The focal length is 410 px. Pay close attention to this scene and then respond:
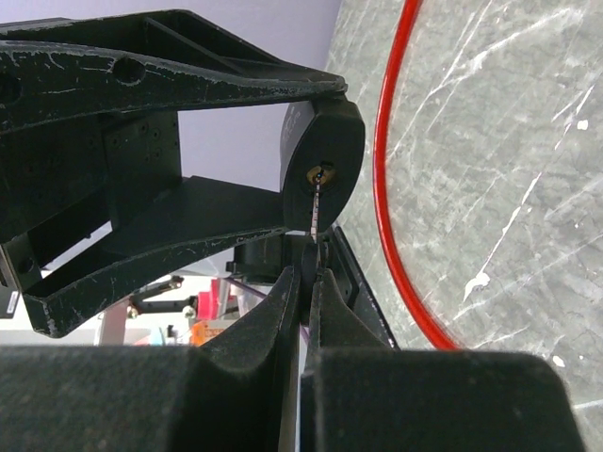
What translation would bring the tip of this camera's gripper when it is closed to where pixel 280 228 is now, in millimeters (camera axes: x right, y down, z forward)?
(-13, -17, 35)

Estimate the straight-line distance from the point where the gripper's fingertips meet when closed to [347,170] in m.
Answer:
0.045

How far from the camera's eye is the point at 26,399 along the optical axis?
32 millimetres

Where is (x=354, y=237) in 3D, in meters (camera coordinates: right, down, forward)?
(0.069, 0.015, 0.525)

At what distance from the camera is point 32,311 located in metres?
0.144

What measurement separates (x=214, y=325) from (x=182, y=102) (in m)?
0.889

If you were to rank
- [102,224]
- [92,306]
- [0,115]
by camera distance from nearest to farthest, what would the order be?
[0,115] → [92,306] → [102,224]

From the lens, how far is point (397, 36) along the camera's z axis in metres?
0.441

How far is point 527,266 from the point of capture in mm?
264

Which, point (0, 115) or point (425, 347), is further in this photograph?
point (425, 347)

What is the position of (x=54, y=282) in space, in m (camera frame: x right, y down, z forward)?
(-0.087, 0.020, 0.148)

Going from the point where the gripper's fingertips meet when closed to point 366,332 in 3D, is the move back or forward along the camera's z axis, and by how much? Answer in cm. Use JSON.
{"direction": "back", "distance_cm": 6.4}

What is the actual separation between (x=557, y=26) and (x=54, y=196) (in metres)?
0.301

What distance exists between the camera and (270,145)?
0.800m

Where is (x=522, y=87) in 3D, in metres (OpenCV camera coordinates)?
(0.157, -0.099, 0.280)

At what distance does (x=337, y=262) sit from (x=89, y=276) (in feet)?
1.347

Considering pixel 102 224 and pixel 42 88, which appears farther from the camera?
pixel 102 224

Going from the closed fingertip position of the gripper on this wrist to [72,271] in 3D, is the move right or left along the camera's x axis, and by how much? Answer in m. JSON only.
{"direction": "left", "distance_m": 0.087}

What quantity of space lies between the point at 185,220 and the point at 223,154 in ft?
2.047

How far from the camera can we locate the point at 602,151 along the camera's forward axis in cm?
22.0

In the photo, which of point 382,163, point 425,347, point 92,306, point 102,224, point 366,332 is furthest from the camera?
point 382,163

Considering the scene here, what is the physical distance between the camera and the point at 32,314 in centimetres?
14.5

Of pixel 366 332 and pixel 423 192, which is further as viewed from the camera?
pixel 423 192

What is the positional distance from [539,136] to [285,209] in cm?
19.5

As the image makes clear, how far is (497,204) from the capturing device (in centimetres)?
29.4

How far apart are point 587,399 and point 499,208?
0.133m

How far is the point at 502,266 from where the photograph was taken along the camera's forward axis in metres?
0.285
